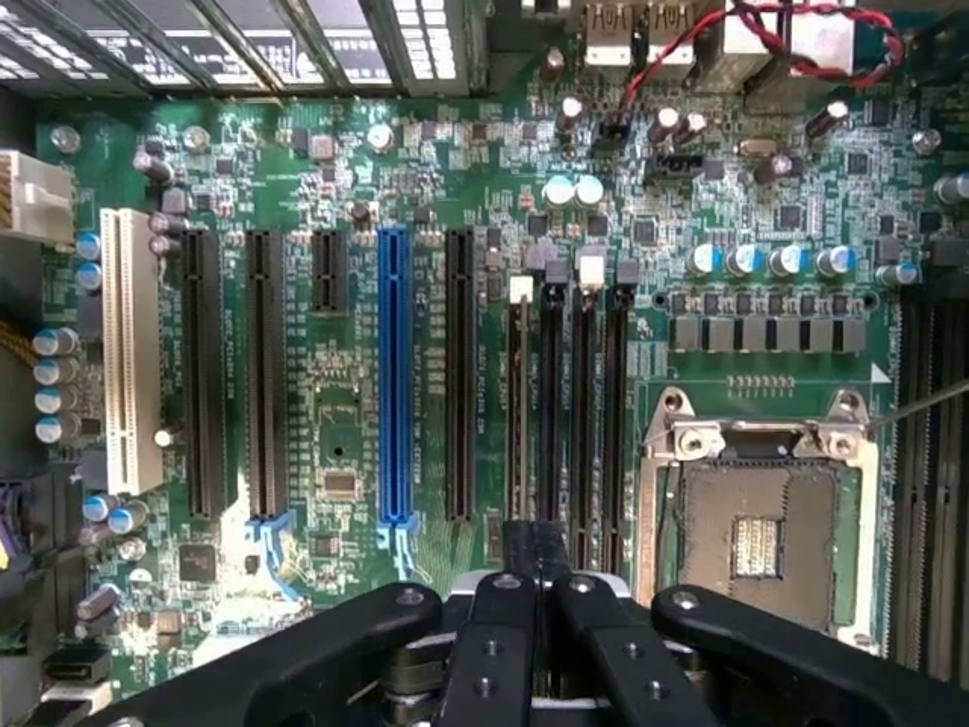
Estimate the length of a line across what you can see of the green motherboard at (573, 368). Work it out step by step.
Physical span: about 23.5 cm
Opposite edges: (160, 393), (896, 349)
Apparent span = sqrt((896 - 160)^2 + (393 - 349)^2) = 737 px
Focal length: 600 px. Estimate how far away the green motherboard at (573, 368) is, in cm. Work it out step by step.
Distance = focal length * physical span / apparent span = 600 * 23.5 / 737 = 19.1 cm
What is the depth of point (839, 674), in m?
0.081
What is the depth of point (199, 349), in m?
0.181
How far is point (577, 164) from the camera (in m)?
0.185
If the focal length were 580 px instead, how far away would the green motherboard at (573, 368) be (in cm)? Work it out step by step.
Distance = focal length * physical span / apparent span = 580 * 23.5 / 737 = 18.5 cm
